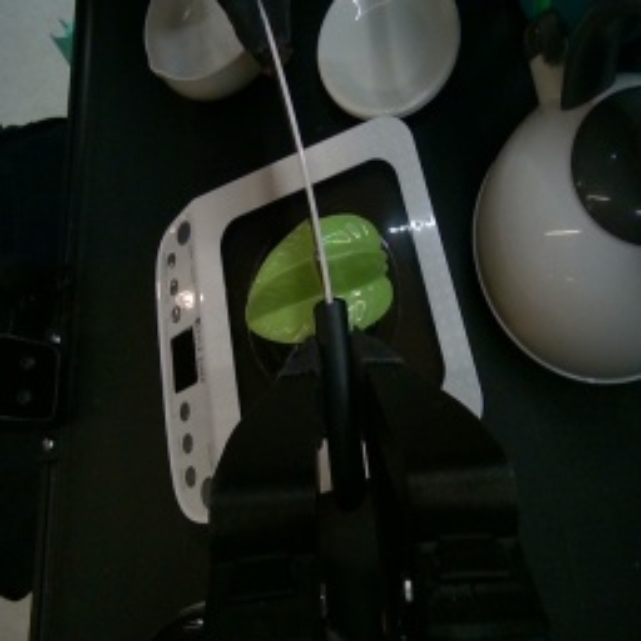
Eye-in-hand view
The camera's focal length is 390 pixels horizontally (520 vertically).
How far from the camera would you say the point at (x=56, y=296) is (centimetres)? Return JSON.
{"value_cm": 31.0}
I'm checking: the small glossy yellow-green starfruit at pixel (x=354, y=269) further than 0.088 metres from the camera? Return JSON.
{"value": true}
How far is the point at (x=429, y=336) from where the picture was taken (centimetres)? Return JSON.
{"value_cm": 22.0}
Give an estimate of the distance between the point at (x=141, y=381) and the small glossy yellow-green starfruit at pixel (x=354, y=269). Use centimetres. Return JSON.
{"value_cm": 17.0}
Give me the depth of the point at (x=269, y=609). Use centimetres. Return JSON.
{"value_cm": 6.5}
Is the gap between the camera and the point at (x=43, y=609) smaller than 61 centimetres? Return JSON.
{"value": true}
